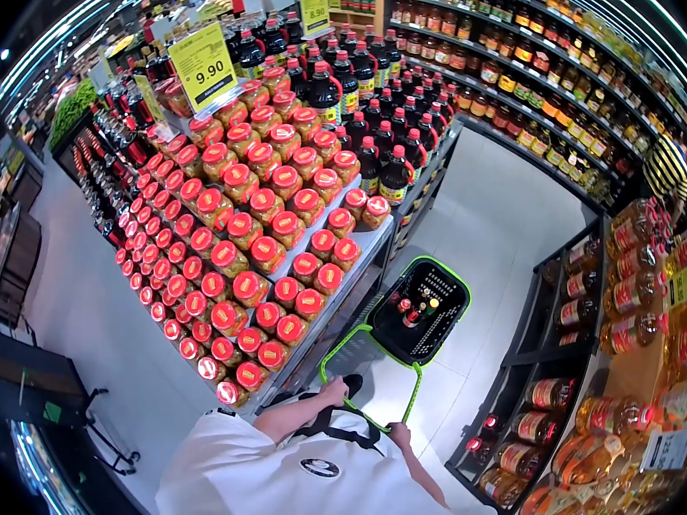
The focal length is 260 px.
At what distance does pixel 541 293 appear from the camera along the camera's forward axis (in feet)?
4.66

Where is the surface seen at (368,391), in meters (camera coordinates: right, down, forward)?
(0.144, 0.814, 1.448)

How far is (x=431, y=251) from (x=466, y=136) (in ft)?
5.04

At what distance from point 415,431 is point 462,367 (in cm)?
52.0

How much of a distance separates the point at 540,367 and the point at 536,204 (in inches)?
67.80

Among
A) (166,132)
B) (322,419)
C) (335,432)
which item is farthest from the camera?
(166,132)

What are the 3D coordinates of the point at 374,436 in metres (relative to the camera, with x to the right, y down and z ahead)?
(0.067, 0.406, 0.491)

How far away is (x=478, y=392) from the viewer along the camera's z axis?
1.42 metres

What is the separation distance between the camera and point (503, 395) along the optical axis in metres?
1.21

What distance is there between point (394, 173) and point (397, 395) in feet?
4.60

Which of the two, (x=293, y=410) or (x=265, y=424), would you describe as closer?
(x=265, y=424)

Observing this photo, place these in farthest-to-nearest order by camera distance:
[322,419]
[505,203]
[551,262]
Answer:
1. [505,203]
2. [551,262]
3. [322,419]

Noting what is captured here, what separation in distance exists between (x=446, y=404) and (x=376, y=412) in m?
0.46

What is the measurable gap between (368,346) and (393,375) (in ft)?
0.85

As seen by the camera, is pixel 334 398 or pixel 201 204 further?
pixel 334 398

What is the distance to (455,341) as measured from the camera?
154.7cm

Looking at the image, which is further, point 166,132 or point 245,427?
point 166,132

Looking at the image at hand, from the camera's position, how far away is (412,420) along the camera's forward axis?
1405mm

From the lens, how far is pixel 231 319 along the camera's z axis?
0.55 meters

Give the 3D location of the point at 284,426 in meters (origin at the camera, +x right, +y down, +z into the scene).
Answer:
(-0.113, 0.317, 0.411)

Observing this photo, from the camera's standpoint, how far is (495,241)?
6.061 ft

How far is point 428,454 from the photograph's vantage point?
127.7 cm

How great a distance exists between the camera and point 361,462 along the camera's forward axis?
290 mm
